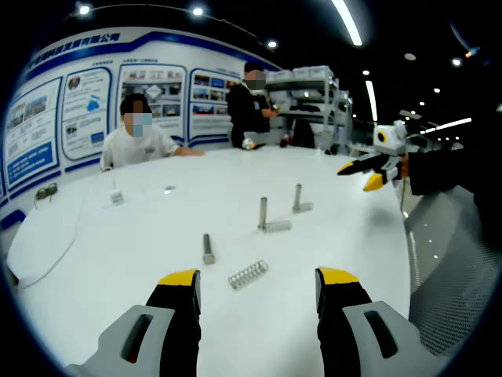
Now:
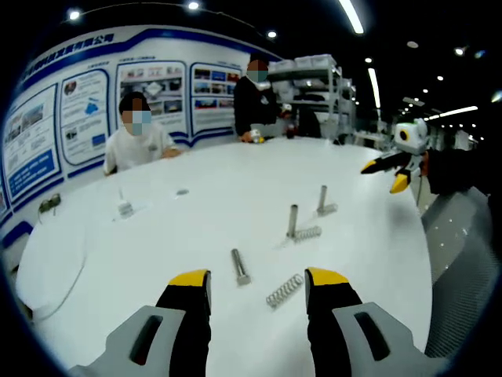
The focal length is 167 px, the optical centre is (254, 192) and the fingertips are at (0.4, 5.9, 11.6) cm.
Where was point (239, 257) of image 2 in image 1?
[209, 241]
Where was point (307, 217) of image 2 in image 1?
[282, 213]
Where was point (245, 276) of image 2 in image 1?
[212, 257]
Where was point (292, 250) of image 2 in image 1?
[261, 240]
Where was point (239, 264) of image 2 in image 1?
[208, 246]
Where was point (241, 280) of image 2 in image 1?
[207, 259]
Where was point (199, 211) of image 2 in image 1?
[184, 204]
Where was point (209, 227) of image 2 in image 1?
[189, 217]
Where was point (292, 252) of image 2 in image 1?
[262, 241]
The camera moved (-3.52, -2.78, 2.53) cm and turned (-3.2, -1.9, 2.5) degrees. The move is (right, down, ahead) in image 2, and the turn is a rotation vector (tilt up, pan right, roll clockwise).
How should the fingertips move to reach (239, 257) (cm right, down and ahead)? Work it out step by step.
In image 1: (209, 241)
Lens distortion: small
Without the rotation = (209, 241) rotated by (3.2, 1.9, -2.5) degrees = (217, 232)
Shift in y = 232 - 257 = -25 px
Pixels from centre = 232 - 192 = 40 px
Depth = (focal length * move down - pixels from centre * move ahead) / shift = (167 * (-2.78) - 40 * 2.53) / (-25) = (-464.26 - 101.2) / (-25) = -565.46 / (-25) = 22.6 cm
Right of the camera ~ -2.2 cm
Down from the camera ~ 9.3 cm
From the fingertips = (right, down, depth) - fingertips = (-2.2, 9.3, 22.6) - (0.4, 5.9, 11.6) = (-2.6, 3.4, 11.0) cm
Would closing now pinch that exact spot? no
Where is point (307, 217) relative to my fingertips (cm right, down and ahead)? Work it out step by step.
In image 1: (282, 213)
Lens distortion: too large to triangulate
Depth ~ 32.2 cm
Right of the camera ~ 10.8 cm
Down from the camera ~ 4.9 cm
From the fingertips = (right, down, depth) - fingertips = (10.8, 4.9, 32.2) - (0.4, 5.9, 11.6) = (10.4, -1.0, 20.6) cm
Would closing now pinch that exact spot? no
